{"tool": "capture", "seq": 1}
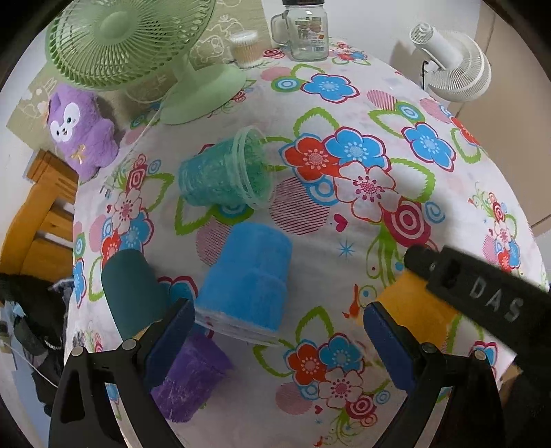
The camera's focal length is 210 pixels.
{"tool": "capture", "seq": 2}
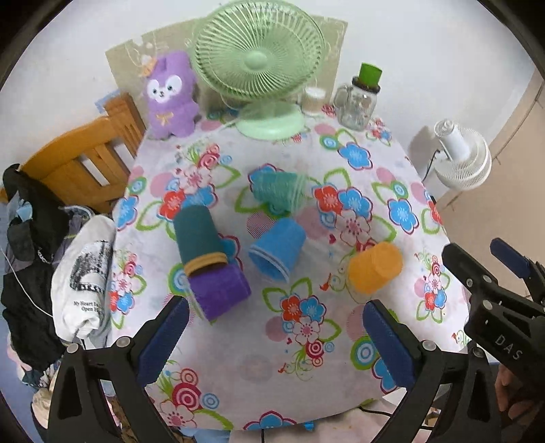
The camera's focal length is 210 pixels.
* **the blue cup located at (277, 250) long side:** 9.6 centimeters
